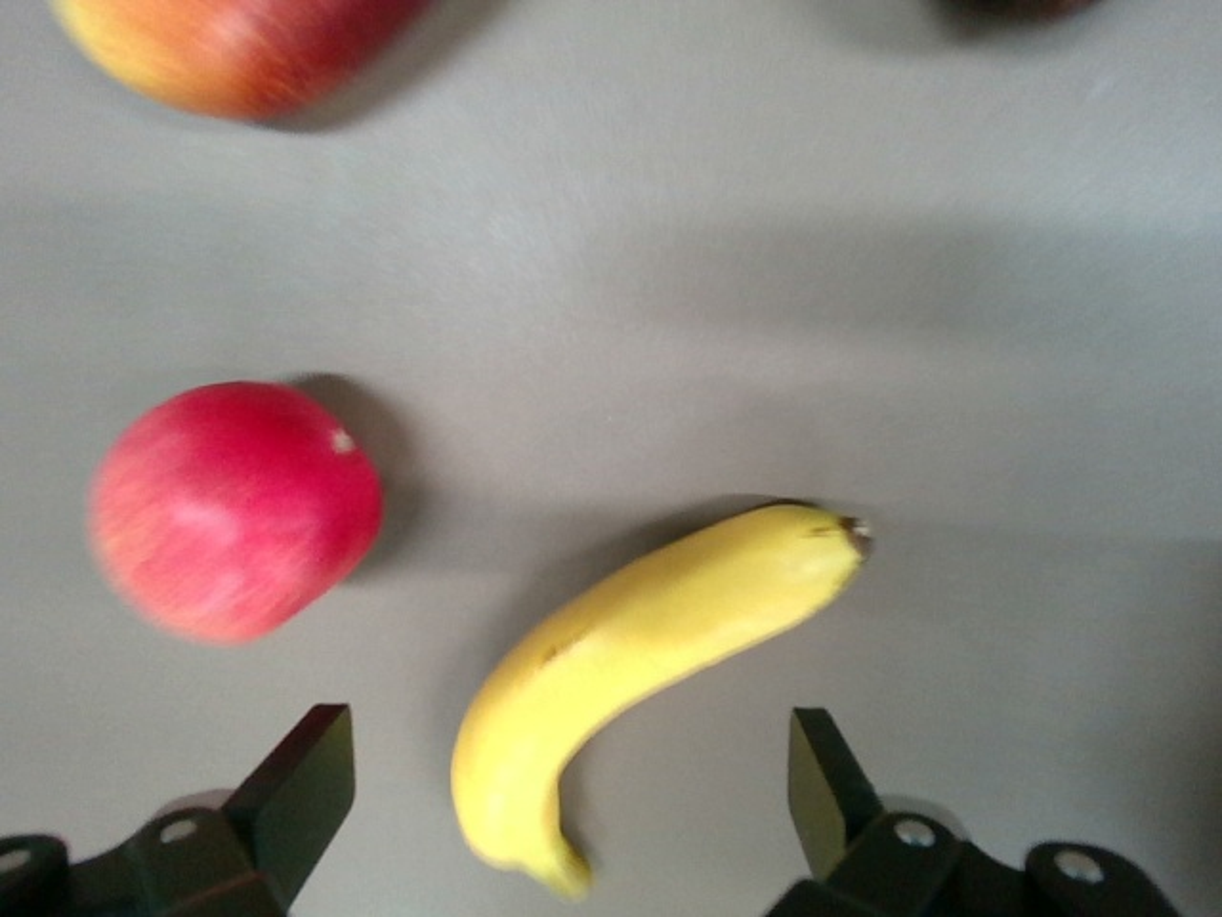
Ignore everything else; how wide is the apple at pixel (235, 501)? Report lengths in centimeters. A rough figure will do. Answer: My estimate is 8 cm.
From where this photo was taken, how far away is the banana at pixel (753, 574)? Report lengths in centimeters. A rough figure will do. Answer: Around 23 cm.
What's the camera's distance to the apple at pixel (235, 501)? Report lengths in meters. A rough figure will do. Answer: I'd say 0.20 m.
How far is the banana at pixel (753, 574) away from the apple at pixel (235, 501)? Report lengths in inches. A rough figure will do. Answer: I'd say 6 in.
